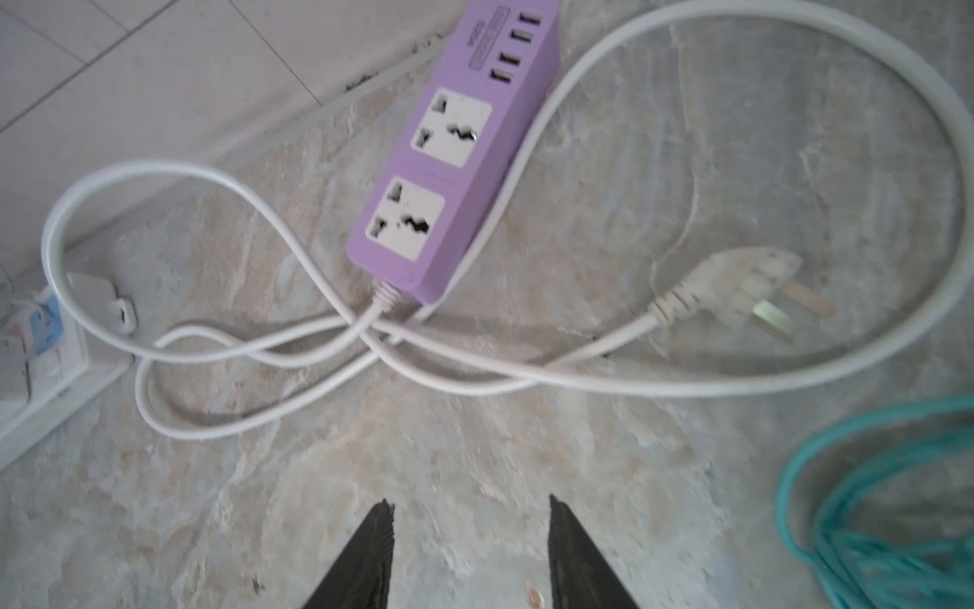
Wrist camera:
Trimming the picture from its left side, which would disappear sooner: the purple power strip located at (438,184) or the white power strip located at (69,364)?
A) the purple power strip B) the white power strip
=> B
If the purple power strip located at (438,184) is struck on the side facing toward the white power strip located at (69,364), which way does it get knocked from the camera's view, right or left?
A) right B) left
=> A
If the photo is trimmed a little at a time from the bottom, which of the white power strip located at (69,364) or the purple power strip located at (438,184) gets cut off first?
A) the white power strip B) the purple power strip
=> A
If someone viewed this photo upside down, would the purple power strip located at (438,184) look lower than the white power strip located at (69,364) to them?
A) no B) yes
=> B
